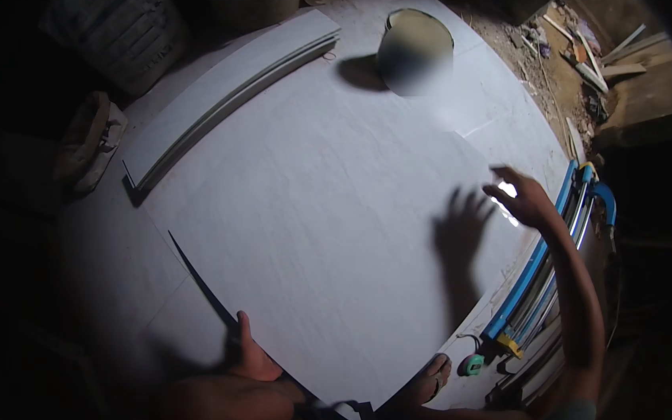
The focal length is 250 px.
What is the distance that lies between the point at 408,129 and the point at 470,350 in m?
0.627

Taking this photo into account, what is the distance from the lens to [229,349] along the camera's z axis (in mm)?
479

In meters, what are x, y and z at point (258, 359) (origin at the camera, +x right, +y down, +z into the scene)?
(-0.148, 0.272, 0.377)

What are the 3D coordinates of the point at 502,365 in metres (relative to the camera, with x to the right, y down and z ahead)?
(0.551, 0.501, 0.546)

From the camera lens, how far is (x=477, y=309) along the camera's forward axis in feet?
1.818

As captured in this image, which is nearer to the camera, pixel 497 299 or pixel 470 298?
pixel 470 298

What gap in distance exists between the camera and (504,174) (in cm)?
35.4

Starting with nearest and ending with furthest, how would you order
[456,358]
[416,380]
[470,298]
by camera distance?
[470,298], [416,380], [456,358]

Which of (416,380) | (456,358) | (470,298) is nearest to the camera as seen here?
(470,298)

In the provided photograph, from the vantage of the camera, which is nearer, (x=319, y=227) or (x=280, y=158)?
(x=319, y=227)

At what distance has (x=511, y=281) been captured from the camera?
0.575 m

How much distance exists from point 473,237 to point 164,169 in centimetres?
70.9

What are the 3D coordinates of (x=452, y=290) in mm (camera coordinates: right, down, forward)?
(213, 144, 395)

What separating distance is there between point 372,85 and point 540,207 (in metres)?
0.447

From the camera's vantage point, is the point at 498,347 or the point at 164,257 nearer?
the point at 164,257

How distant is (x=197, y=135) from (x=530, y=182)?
2.339ft

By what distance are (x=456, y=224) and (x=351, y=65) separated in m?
0.461

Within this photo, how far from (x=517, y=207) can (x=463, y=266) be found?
166 millimetres

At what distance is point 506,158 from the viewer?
59.9 cm

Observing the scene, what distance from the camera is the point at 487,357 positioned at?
1.817 feet

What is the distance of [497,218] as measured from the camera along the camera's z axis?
42.0cm

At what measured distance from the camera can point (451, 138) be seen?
0.481m

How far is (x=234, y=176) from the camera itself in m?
0.494
